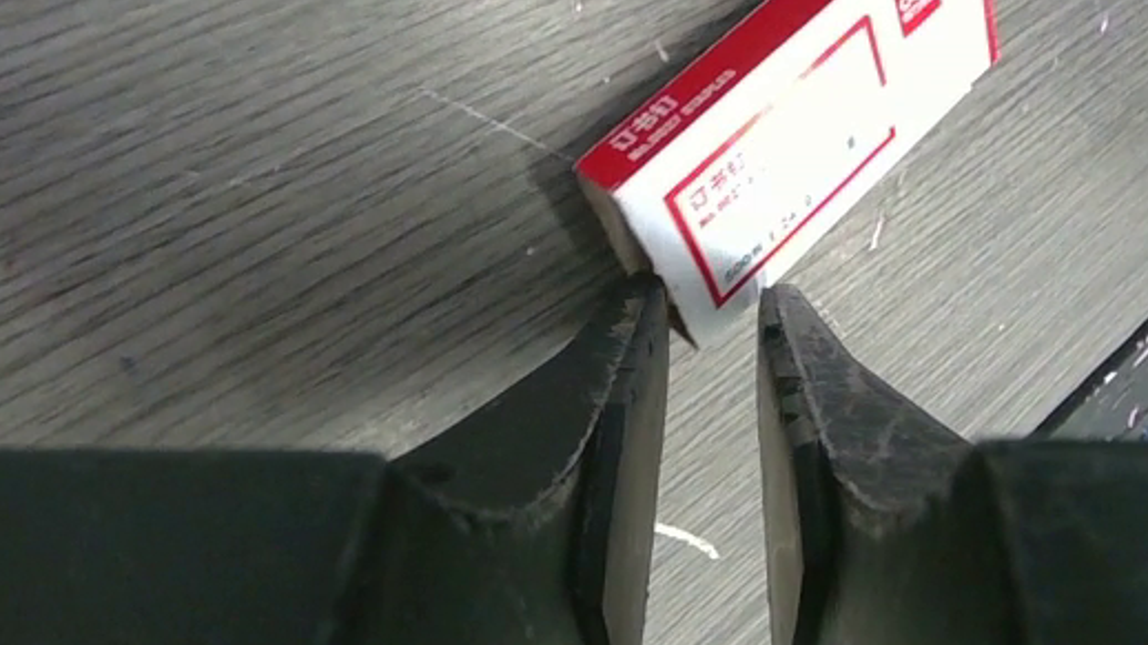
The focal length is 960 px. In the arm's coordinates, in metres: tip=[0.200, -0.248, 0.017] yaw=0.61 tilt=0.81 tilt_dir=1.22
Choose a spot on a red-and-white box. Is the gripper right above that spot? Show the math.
Red-and-white box: at (754, 149)
Where the gripper would land: (701, 298)
Offset right in the image ≈ 0.005 m
Offset up in the image ≈ 0.026 m
Image right, in the arm's axes = (cos(yaw), sin(yaw)) = (cos(0.61), sin(0.61)) = (0.820, 0.573)
Image up, in the arm's axes = (-sin(yaw), cos(yaw)) = (-0.573, 0.820)
Move = offset right · image right + offset up · image up = 0.005 · (0.820, 0.573) + 0.026 · (-0.573, 0.820) = (-0.011, 0.024) m
Target = tip + move = (0.200, -0.248) + (-0.011, 0.024) = (0.189, -0.224) m
Distance to move = √((-0.011)² + 0.024²) = 0.026 m
Lined up (within 0.02 m)? 0.026 ≥ 0.02, so no
